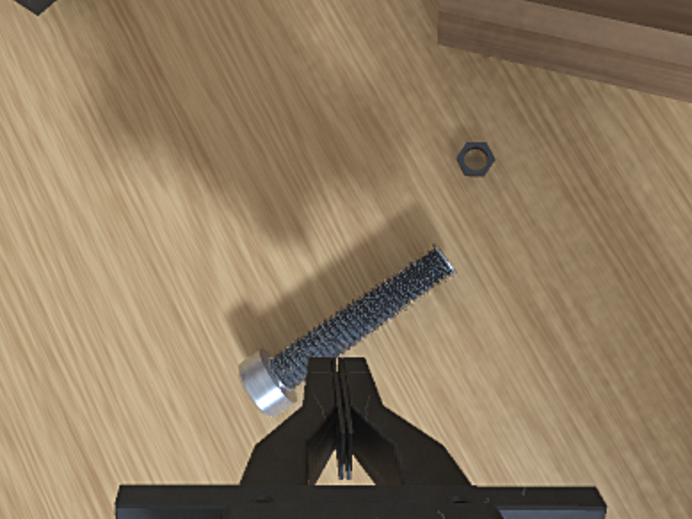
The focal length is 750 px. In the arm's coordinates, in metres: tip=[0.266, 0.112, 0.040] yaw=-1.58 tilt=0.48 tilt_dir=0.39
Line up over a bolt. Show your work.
Bolt: at (338, 333)
Spot straight below the gripper: (352, 360)
Offset right in the image ≈ -0.003 m
Offset up in the image ≈ 0.009 m
Image right, in the arm's axes = (cos(yaw), sin(yaw)) = (cos(-1.58), sin(-1.58)) = (-0.009, -1.000)
Image up, in the arm's axes = (-sin(yaw), cos(yaw)) = (1.000, -0.009)
Move = offset right × image right + offset up × image up = -0.003 × (-0.009, -1.000) + 0.009 × (1.000, -0.009) = (0.009, 0.003) m
Goal = tip + move = (0.266, 0.112) + (0.009, 0.003) = (0.275, 0.115) m
Length of the move = √(0.009² + 0.003²) = 0.009 m
Lined up to begin with (within 0.02 m)? 0.009 < 0.02, so yes
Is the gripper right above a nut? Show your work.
Nut: at (481, 148)
Spot straight below the gripper: (352, 360)
Offset right in the image ≈ 0.038 m
Offset up in the image ≈ 0.062 m
Image right, in the arm's axes = (cos(yaw), sin(yaw)) = (cos(-1.58), sin(-1.58)) = (-0.009, -1.000)
Image up, in the arm's axes = (-sin(yaw), cos(yaw)) = (1.000, -0.009)
Move = offset right × image right + offset up × image up = 0.038 × (-0.009, -1.000) + 0.062 × (1.000, -0.009) = (0.062, -0.039) m
Goal = tip + move = (0.266, 0.112) + (0.062, -0.039) = (0.328, 0.073) m
Length of the move = √(0.062² + (-0.039)²) = 0.073 m
Lined up (within 0.02 m)? 0.073 ≥ 0.02, so no
